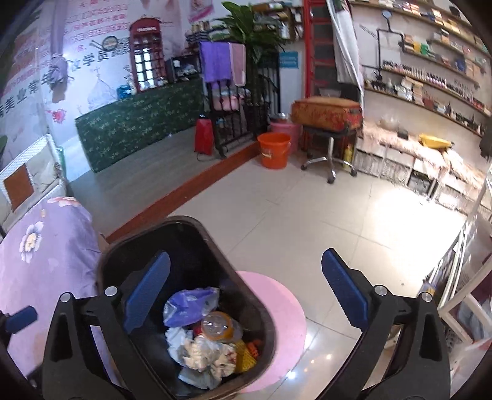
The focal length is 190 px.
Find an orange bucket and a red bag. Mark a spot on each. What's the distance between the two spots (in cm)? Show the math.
Orange bucket: pixel (273, 151), depth ≈ 153.2 cm
Red bag: pixel (203, 137), depth ≈ 163.0 cm
Gap across the image ≈ 63.9 cm
Depth gap = 163.0 - 153.2 = 9.8 cm
Total distance = sqrt(gap across the image^2 + depth gap^2) = sqrt(63.9^2 + 9.8^2) = 64.6 cm
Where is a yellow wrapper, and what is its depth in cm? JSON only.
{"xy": [244, 357], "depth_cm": 28.3}
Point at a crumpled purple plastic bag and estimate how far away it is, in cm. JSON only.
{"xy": [187, 304], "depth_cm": 37.3}
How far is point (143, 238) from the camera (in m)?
0.303
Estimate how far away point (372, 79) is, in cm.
120.5
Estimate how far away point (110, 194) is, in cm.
131.3
